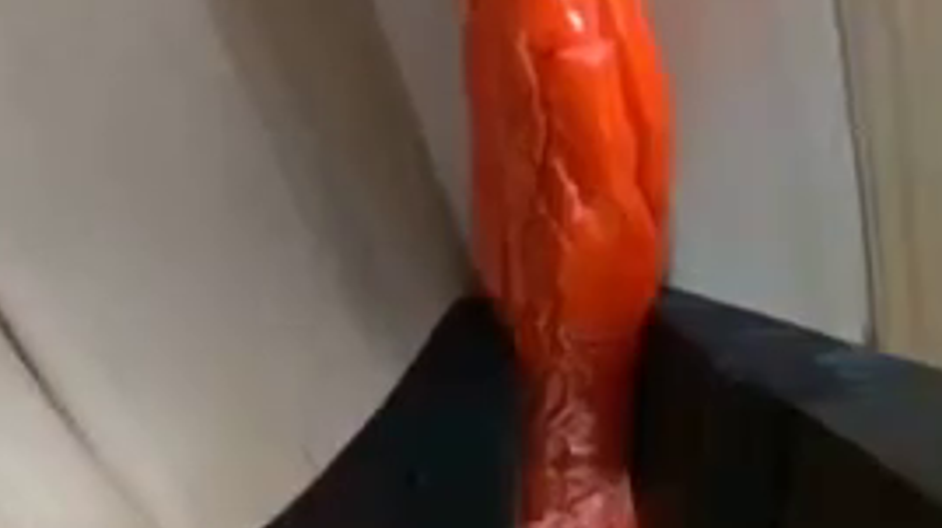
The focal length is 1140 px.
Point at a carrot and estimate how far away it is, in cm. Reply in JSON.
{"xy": [558, 43], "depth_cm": 8.5}
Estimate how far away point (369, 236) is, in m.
0.106
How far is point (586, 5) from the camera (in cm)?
8.4
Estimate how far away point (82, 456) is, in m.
0.121
